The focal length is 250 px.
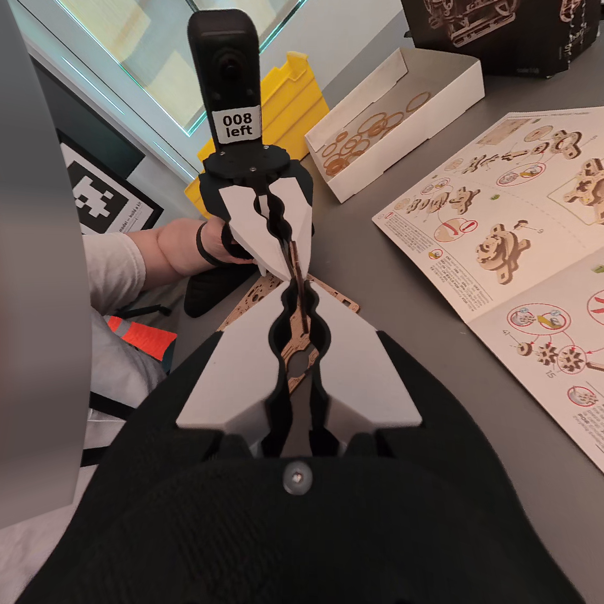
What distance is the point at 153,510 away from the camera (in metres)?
0.046

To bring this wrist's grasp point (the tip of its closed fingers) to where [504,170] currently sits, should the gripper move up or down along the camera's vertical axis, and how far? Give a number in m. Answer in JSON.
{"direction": "up", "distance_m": 0.081}

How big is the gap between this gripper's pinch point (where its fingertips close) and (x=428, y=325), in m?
0.096

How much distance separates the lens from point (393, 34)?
1.552ft

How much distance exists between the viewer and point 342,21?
6.724ft

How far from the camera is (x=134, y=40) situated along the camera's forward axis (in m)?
1.957

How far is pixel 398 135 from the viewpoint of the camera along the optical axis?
0.862 ft

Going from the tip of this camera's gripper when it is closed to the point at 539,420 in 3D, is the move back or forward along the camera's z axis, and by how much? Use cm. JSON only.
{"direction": "back", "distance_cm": 3.2}

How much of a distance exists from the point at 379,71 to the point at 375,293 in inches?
14.10

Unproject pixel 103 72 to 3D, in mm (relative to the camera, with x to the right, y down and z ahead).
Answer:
(-1554, -1801, 1986)

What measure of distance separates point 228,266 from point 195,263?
62 mm

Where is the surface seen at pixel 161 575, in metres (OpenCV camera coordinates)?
(-0.022, 0.042, 0.039)

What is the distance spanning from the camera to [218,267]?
40.7 centimetres

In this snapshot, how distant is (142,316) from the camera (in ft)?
8.148

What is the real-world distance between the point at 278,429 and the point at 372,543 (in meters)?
0.179

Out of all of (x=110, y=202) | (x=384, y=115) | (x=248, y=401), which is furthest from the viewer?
(x=110, y=202)

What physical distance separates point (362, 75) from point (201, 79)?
0.441m

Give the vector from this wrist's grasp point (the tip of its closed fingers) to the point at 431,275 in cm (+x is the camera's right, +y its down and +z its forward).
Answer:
(9.0, -0.5, 2.0)

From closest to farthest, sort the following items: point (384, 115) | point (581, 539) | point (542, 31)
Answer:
point (581, 539) < point (542, 31) < point (384, 115)

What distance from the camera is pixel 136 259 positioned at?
15.98 inches

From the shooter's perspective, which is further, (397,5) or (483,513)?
(397,5)

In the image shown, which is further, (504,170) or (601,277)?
(504,170)

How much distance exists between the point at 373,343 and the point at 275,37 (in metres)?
2.925

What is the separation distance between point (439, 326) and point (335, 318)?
0.346 ft

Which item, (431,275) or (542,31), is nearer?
(431,275)

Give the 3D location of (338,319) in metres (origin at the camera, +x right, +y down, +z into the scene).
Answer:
(0.014, 0.007, 0.100)

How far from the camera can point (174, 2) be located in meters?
1.870
